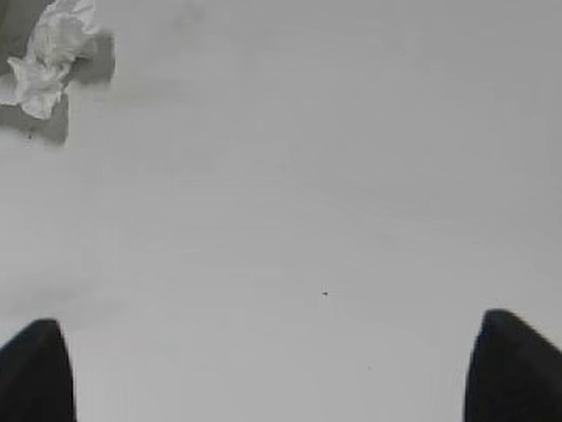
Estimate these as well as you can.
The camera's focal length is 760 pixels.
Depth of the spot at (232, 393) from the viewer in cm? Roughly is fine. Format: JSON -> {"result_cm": 35}
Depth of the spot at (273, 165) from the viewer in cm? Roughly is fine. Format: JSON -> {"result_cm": 44}
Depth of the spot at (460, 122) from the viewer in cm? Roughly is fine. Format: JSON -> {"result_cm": 47}
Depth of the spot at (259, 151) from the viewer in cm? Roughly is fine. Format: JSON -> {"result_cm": 44}
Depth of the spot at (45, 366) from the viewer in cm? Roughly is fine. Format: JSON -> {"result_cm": 11}
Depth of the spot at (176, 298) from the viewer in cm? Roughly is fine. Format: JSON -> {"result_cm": 38}
